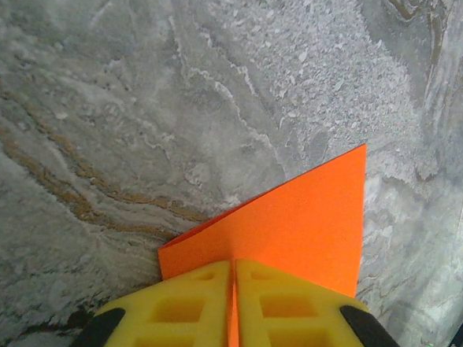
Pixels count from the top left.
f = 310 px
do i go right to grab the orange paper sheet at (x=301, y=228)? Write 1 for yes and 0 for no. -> 1
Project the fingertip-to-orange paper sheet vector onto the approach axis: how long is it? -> 0.022 m
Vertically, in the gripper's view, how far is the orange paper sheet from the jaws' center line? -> Up: 0.001 m
